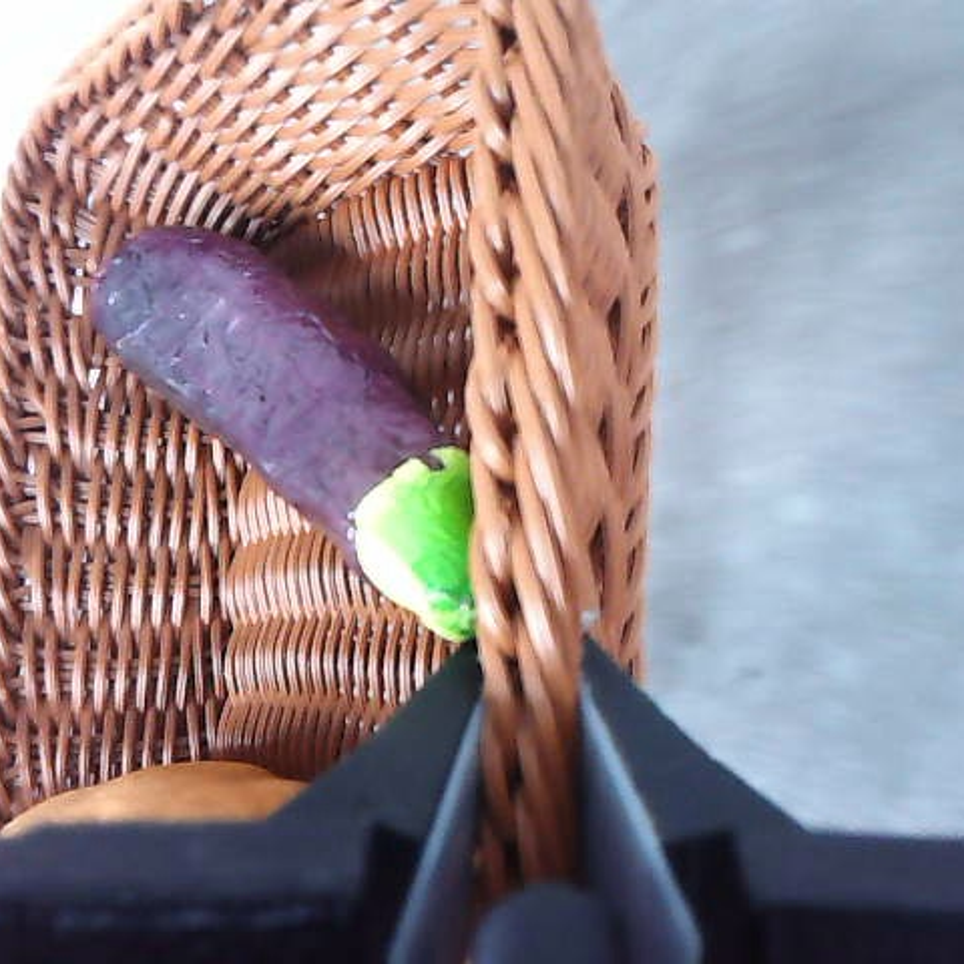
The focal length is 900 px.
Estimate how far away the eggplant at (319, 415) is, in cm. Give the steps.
Actual size: about 3.8 cm
Endpoints: (265, 477), (378, 349)
Apparent size = sqrt((378 - 265)^2 + (477 - 349)^2) = 171 px
Distance = focal length * actual size / apparent size = 900 * 3.8 / 171 = 20.0 cm
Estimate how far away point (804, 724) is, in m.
0.301
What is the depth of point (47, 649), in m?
0.234
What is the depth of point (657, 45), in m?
0.382
